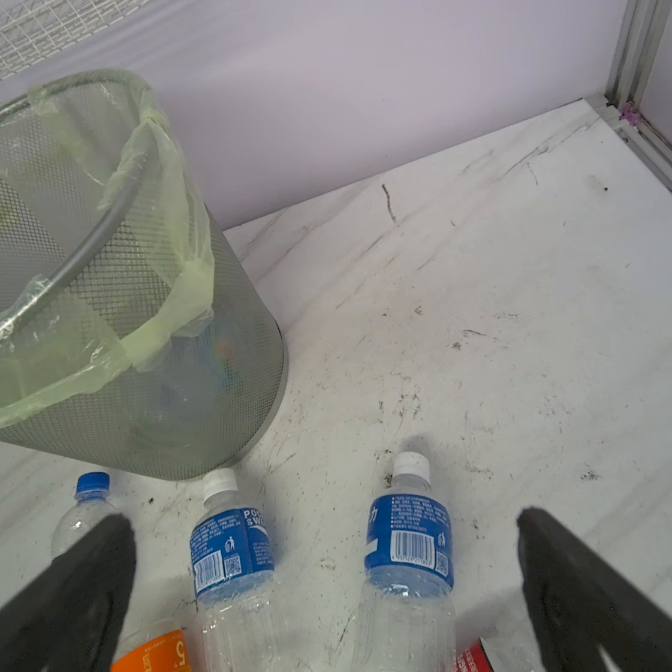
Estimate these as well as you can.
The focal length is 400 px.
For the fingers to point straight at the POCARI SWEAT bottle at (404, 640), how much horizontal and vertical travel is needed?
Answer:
Adjust 6.6 centimetres to the right and 26.4 centimetres down.
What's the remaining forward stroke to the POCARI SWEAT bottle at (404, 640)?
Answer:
10.2 centimetres or so.
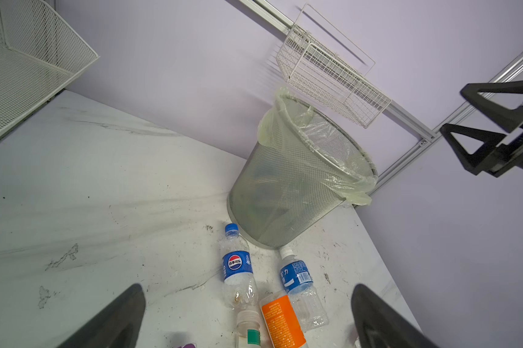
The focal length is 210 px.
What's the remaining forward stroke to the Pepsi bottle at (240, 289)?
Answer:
18.7 centimetres or so.
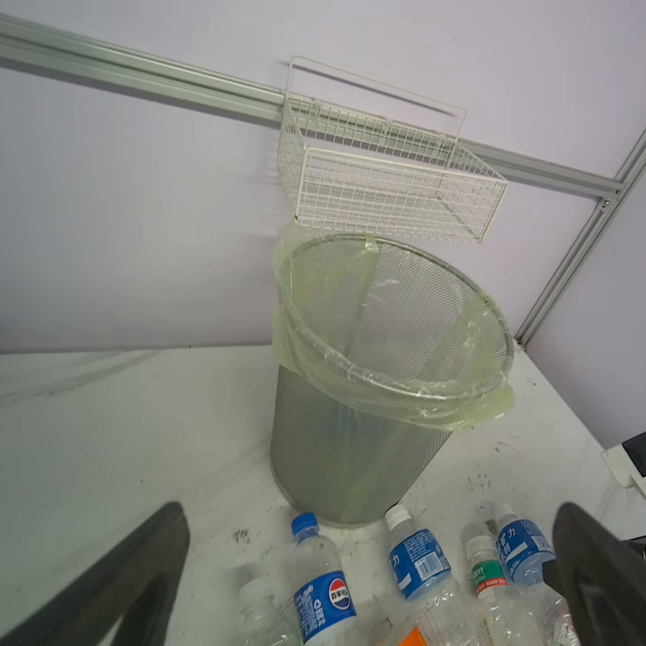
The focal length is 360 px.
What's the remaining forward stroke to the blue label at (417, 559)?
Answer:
19.7 centimetres or so.
